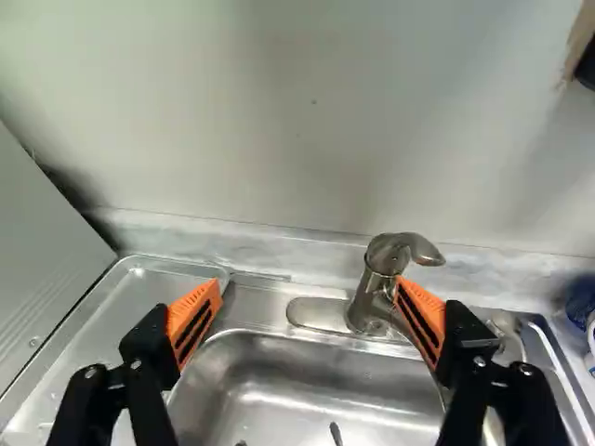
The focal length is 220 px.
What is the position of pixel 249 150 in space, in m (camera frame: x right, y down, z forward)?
(-0.078, -0.113, 0.305)

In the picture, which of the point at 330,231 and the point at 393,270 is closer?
the point at 393,270

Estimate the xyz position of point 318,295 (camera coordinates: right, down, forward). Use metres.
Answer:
(0.022, 0.118, 0.407)

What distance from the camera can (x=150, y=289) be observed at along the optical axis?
1.375 feet

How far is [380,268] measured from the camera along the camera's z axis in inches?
9.92

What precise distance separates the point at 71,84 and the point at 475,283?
26.58 inches

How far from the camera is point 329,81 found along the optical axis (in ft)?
0.78

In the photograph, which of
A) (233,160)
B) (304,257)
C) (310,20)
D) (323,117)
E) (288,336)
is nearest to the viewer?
(310,20)

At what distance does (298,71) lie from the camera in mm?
233

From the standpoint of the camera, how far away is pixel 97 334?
1.172 ft

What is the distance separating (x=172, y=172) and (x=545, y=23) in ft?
1.52

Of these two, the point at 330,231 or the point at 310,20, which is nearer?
the point at 310,20

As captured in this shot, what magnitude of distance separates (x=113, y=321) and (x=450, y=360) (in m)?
0.49

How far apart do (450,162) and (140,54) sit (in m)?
0.39

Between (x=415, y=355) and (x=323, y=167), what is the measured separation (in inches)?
12.39

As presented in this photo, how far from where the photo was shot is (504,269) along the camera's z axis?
1.173ft

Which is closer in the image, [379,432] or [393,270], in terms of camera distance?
[393,270]

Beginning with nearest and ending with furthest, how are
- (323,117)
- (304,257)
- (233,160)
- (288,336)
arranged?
(323,117)
(233,160)
(288,336)
(304,257)

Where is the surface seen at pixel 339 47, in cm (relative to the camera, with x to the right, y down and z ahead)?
(3.3, -18.1, 21.5)

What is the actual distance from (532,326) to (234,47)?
1.946ft

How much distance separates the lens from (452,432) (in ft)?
0.25

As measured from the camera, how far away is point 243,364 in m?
0.42

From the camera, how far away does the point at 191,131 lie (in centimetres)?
29.8
